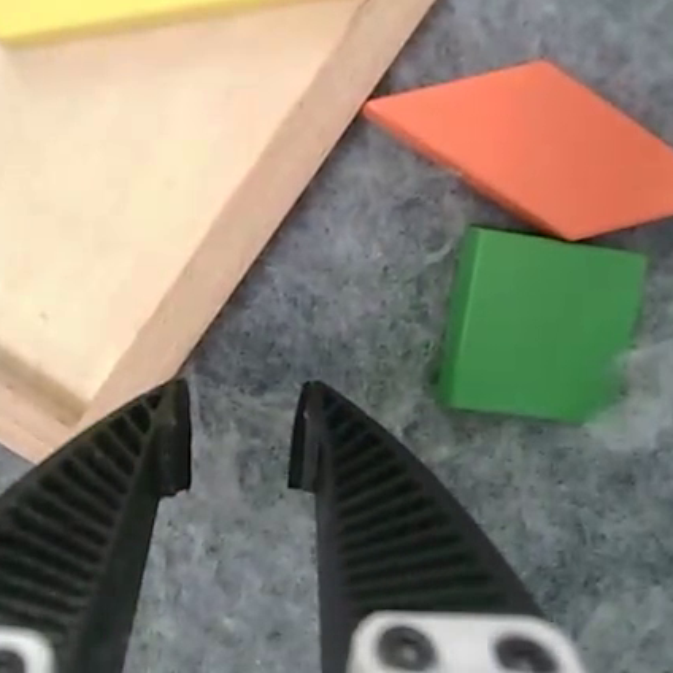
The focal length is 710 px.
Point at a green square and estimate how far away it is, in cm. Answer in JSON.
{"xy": [542, 319], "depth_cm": 14.0}
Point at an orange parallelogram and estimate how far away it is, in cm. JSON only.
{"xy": [542, 149], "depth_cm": 13.6}
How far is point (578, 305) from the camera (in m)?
0.14
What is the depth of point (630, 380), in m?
0.14
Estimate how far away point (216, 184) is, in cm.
13.9
